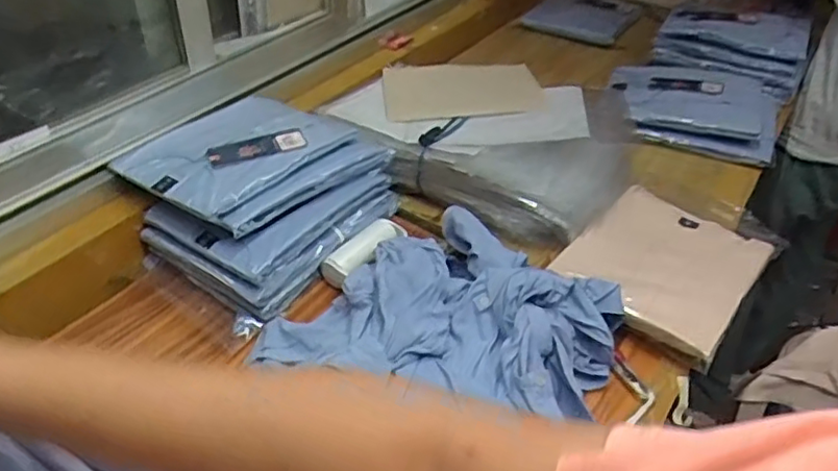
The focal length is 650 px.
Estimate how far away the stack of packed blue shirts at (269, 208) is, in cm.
84.8
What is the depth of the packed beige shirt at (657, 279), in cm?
84.6
